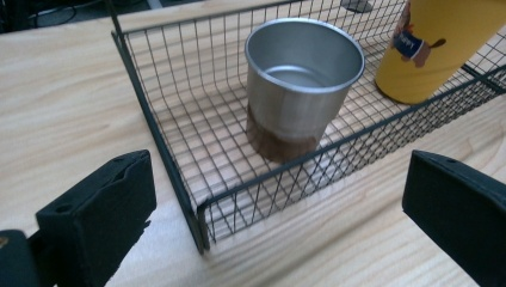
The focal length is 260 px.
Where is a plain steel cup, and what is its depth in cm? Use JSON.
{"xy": [304, 56], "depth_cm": 21.3}
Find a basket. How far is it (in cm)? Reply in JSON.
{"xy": [186, 97], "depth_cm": 25.1}
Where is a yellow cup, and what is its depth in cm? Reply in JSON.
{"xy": [445, 28], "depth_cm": 19.9}
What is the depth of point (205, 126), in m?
0.233
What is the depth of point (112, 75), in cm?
26.2
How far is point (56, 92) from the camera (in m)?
0.242
